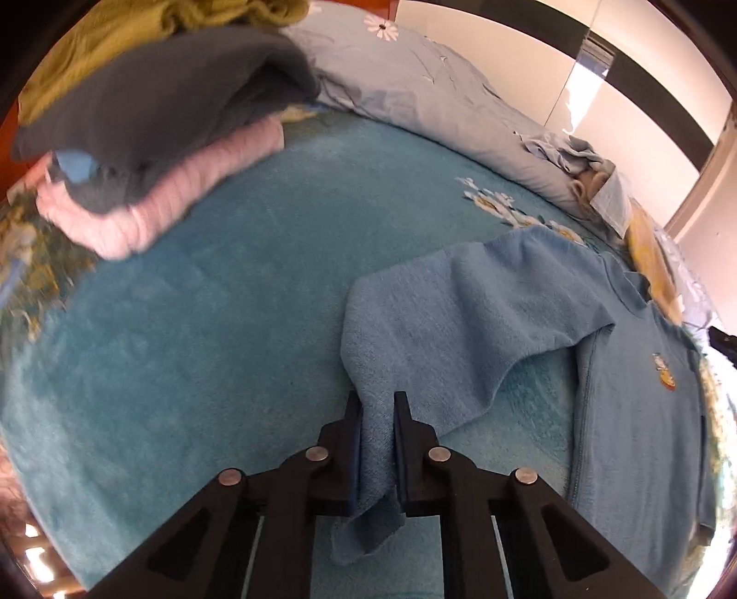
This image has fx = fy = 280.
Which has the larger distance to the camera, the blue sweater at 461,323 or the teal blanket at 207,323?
the blue sweater
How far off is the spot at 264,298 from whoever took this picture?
156 millimetres
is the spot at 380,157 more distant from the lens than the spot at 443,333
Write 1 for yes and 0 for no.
1
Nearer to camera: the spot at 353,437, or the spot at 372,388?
the spot at 353,437
